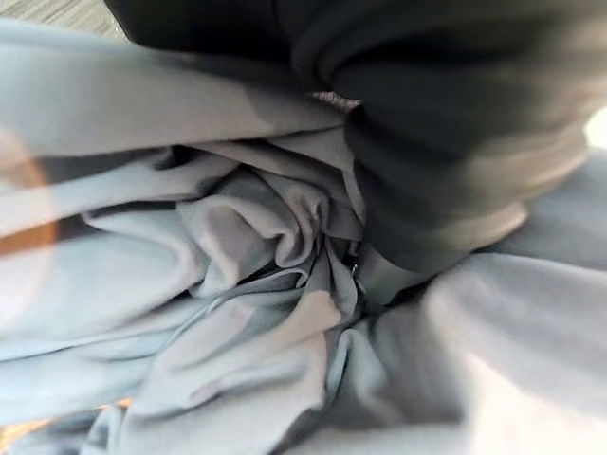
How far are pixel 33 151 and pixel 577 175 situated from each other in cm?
11.9

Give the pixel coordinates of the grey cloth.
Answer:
(266, 312)

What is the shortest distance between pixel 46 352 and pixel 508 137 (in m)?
0.116

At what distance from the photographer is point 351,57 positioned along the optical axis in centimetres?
5.2

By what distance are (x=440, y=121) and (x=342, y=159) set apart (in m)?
0.025

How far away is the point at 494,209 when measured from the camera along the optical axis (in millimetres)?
65

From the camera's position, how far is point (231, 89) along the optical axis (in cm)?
6.5

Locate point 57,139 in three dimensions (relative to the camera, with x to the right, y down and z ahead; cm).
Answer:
(-5.2, -2.2, 6.1)

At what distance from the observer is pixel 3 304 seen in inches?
2.78

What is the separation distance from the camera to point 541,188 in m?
0.061

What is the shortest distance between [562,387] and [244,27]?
0.104 metres

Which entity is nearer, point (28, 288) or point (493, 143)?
point (493, 143)

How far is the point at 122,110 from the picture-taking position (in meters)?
0.063

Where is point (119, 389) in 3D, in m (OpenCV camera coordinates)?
(-0.051, 0.039, 0.079)

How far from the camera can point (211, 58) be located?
65mm

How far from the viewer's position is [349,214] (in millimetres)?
82
